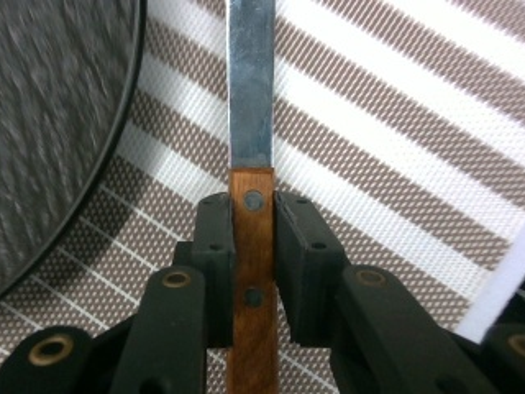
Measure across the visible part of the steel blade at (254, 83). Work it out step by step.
Actual size ≈ 1.2 cm
Edges: (228, 83), (273, 83)
Size in pixels = 273 - 228 = 45 px
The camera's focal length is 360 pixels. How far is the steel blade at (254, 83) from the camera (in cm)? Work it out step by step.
Depth = focal length · actual size / size in pixels = 360 · 1.2 / 45 = 9.6 cm
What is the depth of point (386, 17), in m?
0.123
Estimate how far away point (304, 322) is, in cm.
7.7
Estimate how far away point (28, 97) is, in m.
0.118
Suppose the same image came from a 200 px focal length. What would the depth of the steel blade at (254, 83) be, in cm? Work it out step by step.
Depth = focal length · actual size / size in pixels = 200 · 1.2 / 45 = 5.3 cm
